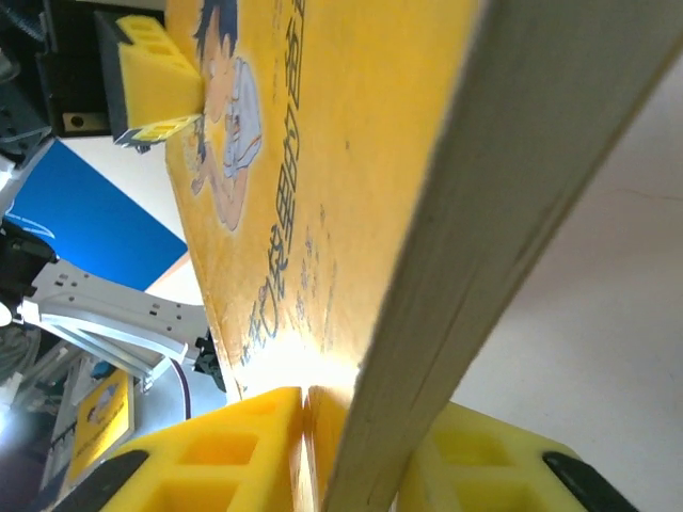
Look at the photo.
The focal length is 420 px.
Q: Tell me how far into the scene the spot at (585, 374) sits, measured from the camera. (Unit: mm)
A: approx. 379 mm
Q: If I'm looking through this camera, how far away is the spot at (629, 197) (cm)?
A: approx. 46.6 cm
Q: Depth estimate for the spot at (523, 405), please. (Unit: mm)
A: approx. 394 mm
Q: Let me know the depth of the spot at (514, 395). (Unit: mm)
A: approx. 404 mm
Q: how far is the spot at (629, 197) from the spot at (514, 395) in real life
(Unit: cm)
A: approx. 26.1 cm
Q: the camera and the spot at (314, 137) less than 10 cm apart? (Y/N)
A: Y
